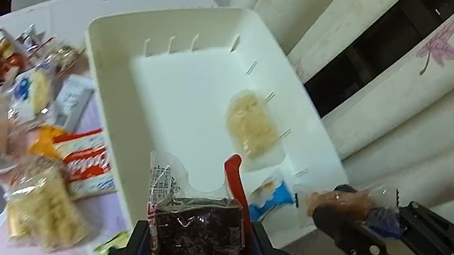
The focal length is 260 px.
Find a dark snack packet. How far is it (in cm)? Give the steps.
Position in the image: (200, 234)
Endpoints: (157, 240), (243, 241)
Size in the image = √((243 - 157)² + (241 - 240)²) = 86 px
True size ≈ 3.8 cm
Depth = focal length · true size / size in the image = 260 · 3.8 / 86 = 11.5 cm
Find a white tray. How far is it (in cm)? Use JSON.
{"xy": [167, 71], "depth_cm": 36.6}
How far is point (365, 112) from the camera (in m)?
0.255
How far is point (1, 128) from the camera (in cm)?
24.9
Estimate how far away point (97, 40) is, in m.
0.289
